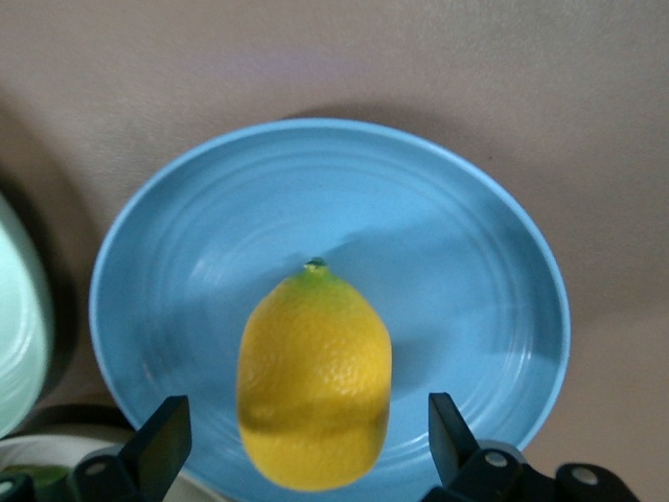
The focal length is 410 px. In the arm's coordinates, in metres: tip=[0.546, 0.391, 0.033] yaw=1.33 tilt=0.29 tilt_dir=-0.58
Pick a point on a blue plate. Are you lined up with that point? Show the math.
Blue plate: pixel (470, 272)
Where the gripper would land: (310, 400)
Gap right in the image ≈ 0.062 m
Gap up in the image ≈ 0.048 m
Image right, in the arm's axes = (cos(yaw), sin(yaw)) = (cos(1.33), sin(1.33)) = (0.238, 0.971)
Image up, in the arm's axes = (-sin(yaw), cos(yaw)) = (-0.971, 0.238)
Move = gap right · image right + gap up · image up = 0.062 · (0.238, 0.971) + 0.048 · (-0.971, 0.238) = (-0.032, 0.072) m
Goal = tip + move = (0.546, 0.391) + (-0.032, 0.072) = (0.514, 0.463) m
Length of the move = √((-0.032)² + 0.072²) = 0.079 m
Lined up (within 0.02 m)? 0.079 ≥ 0.02, so no
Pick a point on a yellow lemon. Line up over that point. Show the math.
Yellow lemon: pixel (314, 379)
Where the gripper would land: (310, 400)
Gap right in the image ≈ 0.004 m
Gap up in the image ≈ 0.028 m
Image right, in the arm's axes = (cos(yaw), sin(yaw)) = (cos(1.33), sin(1.33)) = (0.238, 0.971)
Image up, in the arm's axes = (-sin(yaw), cos(yaw)) = (-0.971, 0.238)
Move = gap right · image right + gap up · image up = 0.004 · (0.238, 0.971) + 0.028 · (-0.971, 0.238) = (-0.026, 0.011) m
Goal = tip + move = (0.546, 0.391) + (-0.026, 0.011) = (0.520, 0.402) m
Length of the move = √((-0.026)² + 0.011²) = 0.028 m
Lined up to begin with (within 0.02 m)? 0.028 ≥ 0.02, so no
